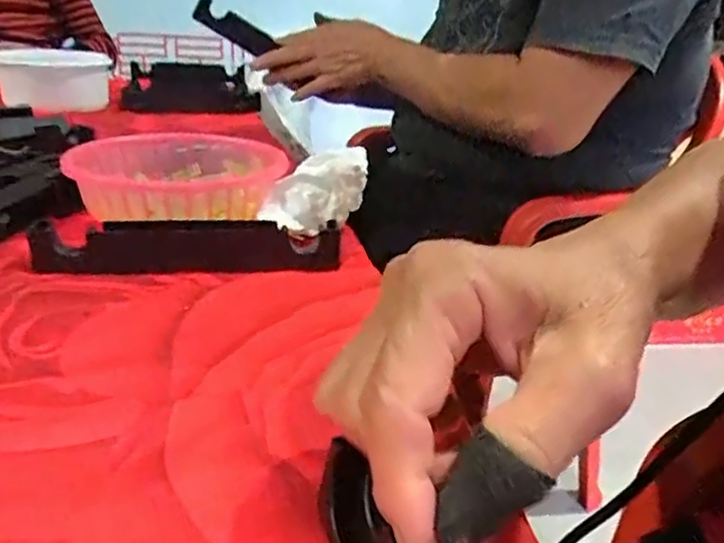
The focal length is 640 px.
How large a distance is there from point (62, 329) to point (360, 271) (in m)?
0.19

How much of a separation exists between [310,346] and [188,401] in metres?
0.07

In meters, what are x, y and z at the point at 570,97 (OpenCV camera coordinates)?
(0.197, -0.165, 0.613)

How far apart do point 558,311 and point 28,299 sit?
0.975ft

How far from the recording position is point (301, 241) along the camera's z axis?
47.3 cm

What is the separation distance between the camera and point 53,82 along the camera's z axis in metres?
0.84

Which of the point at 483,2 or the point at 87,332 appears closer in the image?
the point at 87,332

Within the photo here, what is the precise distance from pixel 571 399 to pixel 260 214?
13.41 inches

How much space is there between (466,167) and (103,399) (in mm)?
453

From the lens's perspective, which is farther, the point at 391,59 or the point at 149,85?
the point at 149,85

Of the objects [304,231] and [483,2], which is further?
[483,2]

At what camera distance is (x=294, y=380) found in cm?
30.3

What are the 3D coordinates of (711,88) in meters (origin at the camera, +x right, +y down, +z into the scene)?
(0.382, -0.200, 0.716)

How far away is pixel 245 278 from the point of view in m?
0.41

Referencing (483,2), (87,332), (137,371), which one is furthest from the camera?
(483,2)

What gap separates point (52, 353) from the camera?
12.30 inches

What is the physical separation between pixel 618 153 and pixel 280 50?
0.40 metres

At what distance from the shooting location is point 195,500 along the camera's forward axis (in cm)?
22.7

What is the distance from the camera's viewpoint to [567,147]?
0.64m

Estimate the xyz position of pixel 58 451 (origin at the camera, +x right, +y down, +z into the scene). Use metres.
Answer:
(-0.117, 0.069, 0.244)

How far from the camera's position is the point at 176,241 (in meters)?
0.40

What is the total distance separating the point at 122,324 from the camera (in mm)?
343

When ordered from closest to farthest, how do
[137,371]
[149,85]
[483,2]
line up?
[137,371] → [483,2] → [149,85]
